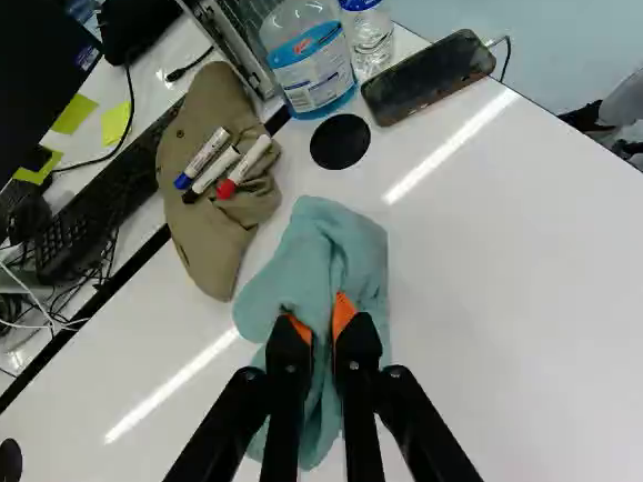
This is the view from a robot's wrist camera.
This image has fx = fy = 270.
### What is the depth value of the tan cap at pixel (212, 117)? Reply in plain English.
The depth is 42.3 cm.

### Please give distance of the point at (554, 390) from the spray bottle at pixel (308, 67). Reply in plain English.
Approximately 44.7 cm.

### Estimate depth: the phone at pixel (429, 76). Reply in plain English.
Looks like 37.1 cm.

### between the spray bottle at pixel (308, 67) and the point at (121, 401) which is further from camera
Reply in plain English.
The more distant is the point at (121, 401).

### Estimate the camera's range to the point at (417, 199). Reply in plain English.
Estimated at 34.3 cm.

### Calculate the distance from the phone at pixel (429, 76) to the tan cap at pixel (212, 117). Reply in plain English.
Just about 31.9 cm.

### How far from the camera would you say the point at (582, 370) is? Reply in plain English.
Looks like 24.6 cm.

### How far away from the viewer does the point at (339, 74) sit? Reply in plain English.
Maybe 36.6 cm.

